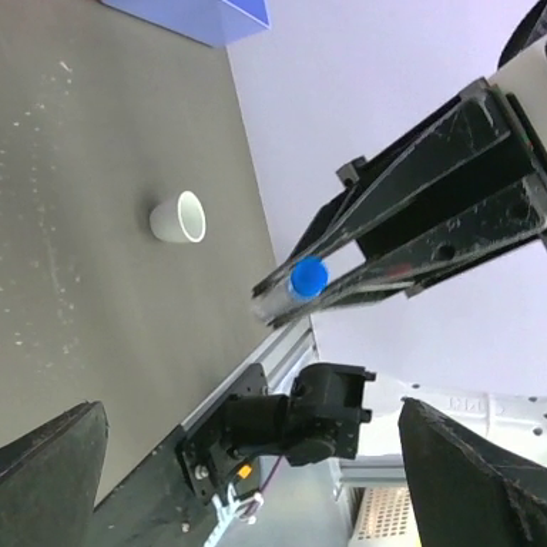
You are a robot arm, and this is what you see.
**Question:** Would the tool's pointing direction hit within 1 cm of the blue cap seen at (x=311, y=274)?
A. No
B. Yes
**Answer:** A. No

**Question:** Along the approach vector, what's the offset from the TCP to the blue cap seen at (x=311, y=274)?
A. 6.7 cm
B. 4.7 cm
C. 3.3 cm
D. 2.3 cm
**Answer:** A. 6.7 cm

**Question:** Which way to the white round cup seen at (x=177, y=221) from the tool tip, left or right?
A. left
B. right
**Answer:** A. left

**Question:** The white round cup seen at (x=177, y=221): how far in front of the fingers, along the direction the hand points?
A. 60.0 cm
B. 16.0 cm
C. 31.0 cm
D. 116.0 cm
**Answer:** C. 31.0 cm

